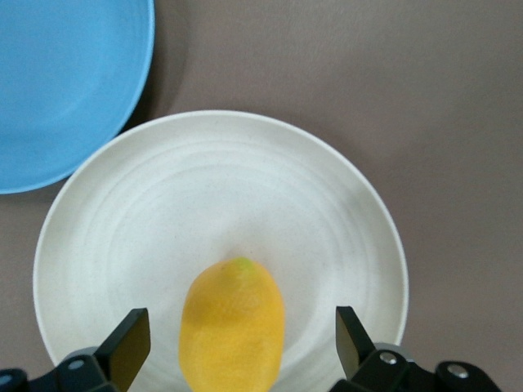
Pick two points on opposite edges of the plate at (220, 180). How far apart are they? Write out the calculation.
Real size ≈ 21.3 cm
Opposite edges: (36, 251), (403, 251)
Apparent size = 403 - 36 = 367 px
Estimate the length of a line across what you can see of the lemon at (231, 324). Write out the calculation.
Real size ≈ 5.9 cm
Opposite edges: (181, 324), (283, 324)
Apparent size = 283 - 181 = 102 px
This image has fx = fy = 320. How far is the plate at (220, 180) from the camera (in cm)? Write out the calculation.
Distance from the camera = focal length * real size / apparent size = 320 * 21.3 / 367 = 18.6 cm
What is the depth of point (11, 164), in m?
0.194
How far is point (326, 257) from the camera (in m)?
0.208
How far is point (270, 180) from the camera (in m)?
0.200
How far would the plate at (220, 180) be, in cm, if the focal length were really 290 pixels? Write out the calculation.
Distance from the camera = focal length * real size / apparent size = 290 * 21.3 / 367 = 16.8 cm
